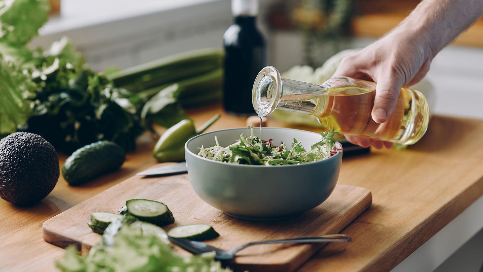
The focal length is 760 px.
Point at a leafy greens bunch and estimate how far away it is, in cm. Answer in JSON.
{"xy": [269, 151], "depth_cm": 76.5}
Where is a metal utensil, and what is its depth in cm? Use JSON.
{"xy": [230, 253], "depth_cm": 69.0}
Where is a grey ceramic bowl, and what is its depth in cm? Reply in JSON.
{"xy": [261, 179], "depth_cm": 71.3}
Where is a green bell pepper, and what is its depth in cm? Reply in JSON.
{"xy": [178, 140], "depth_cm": 98.0}
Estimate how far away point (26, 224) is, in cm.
79.1
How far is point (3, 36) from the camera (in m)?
0.971
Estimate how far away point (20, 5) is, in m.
0.967
